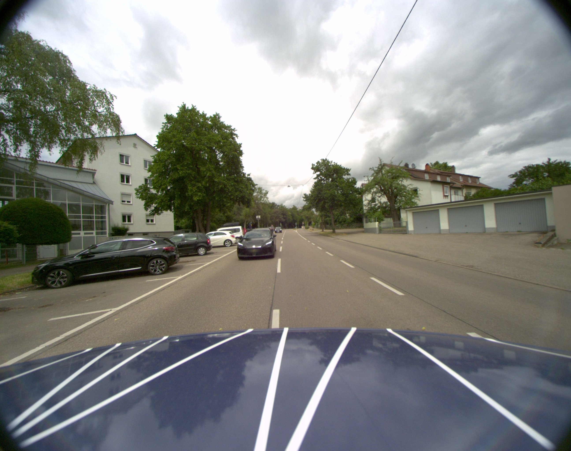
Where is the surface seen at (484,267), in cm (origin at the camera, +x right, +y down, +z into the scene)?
(663, 135, 673)

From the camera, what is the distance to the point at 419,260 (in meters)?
8.64

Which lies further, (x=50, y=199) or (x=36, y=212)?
(x=50, y=199)

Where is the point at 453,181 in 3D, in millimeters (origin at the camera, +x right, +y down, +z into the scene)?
(30117, -8384, 36128)

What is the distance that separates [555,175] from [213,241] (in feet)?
134

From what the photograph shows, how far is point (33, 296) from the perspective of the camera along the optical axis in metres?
6.02

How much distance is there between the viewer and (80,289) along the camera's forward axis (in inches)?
256

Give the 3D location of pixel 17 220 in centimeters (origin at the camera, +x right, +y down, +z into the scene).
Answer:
(-1523, -43, 1133)

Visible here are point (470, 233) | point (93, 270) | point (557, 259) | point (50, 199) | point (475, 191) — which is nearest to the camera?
point (93, 270)

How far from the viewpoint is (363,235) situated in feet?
79.0

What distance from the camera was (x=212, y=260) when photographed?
35.8 ft

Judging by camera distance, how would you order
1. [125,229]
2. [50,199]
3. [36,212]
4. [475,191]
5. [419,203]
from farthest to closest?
1. [475,191]
2. [419,203]
3. [125,229]
4. [50,199]
5. [36,212]

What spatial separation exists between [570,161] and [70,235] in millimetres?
50575

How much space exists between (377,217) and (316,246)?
11.3 metres

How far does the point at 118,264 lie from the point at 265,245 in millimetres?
5495

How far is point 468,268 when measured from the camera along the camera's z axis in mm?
6891

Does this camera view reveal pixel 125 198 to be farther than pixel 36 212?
Yes

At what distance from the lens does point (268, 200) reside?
68984mm

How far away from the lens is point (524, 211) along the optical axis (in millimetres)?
13333

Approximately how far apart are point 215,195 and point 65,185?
12.7m

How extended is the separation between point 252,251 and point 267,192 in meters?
63.3

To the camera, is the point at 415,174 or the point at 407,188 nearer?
the point at 407,188

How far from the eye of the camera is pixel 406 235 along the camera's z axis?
1906cm
